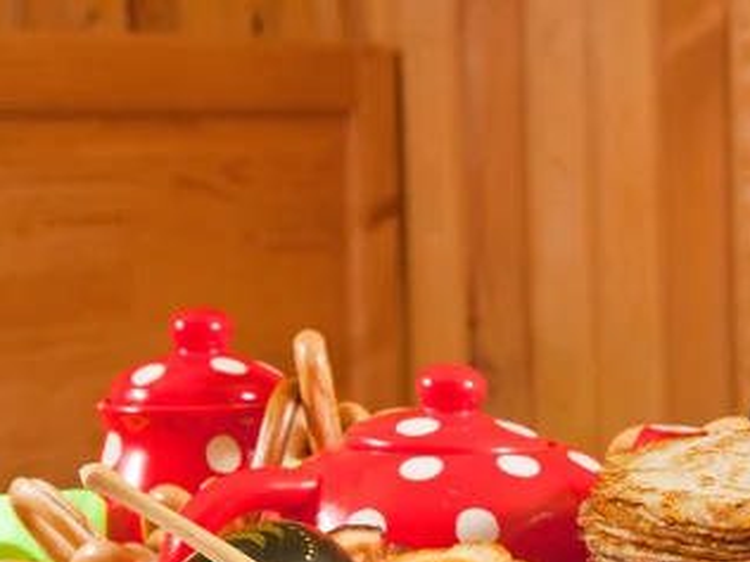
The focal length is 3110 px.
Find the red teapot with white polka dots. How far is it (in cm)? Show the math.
Position in the image: (435, 494)
Edges: (202, 489), (577, 508)
Size in the image = √((577 − 202)² + (508 − 489)²) = 375 px
Physical size ≈ 18.6 cm
Depth = focal length × physical size / size in the image = 3110 × 18.6 / 375 = 154.3 cm
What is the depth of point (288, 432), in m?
1.68
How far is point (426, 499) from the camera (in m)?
1.53
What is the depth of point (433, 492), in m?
1.53
